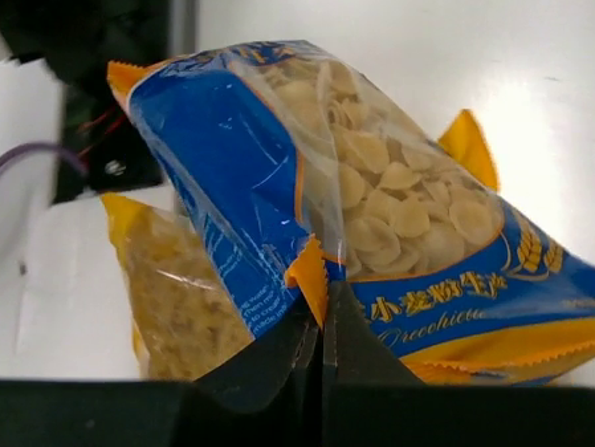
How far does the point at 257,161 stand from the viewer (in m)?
0.16

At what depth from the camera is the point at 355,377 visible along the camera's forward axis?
7.8 centimetres

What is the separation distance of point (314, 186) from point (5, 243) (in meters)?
0.41

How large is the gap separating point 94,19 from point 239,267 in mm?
286

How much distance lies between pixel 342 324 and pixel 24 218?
443 mm

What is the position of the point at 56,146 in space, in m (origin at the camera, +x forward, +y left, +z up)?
(0.473, 0.209, 0.067)

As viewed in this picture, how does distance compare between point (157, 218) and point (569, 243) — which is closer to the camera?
point (569, 243)

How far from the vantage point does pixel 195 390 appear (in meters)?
0.04

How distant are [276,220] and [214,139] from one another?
0.114ft

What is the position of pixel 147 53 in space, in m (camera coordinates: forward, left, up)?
(0.441, 0.122, 0.140)

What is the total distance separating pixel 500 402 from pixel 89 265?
0.44 metres

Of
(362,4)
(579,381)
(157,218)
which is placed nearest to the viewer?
(579,381)

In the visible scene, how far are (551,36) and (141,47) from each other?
31.6 centimetres

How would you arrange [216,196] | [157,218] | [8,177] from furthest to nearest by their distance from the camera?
[8,177], [157,218], [216,196]

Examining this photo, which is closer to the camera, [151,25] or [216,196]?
[216,196]

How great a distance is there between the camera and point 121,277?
422 mm

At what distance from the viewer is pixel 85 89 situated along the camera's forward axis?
1.395 ft

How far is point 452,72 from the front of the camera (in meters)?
0.35

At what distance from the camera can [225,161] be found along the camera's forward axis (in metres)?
0.16

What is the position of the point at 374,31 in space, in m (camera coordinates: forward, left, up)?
(0.382, -0.057, 0.143)

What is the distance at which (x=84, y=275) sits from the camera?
436mm

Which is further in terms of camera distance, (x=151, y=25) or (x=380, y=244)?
(x=151, y=25)

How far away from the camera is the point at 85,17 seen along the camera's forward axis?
0.36 metres
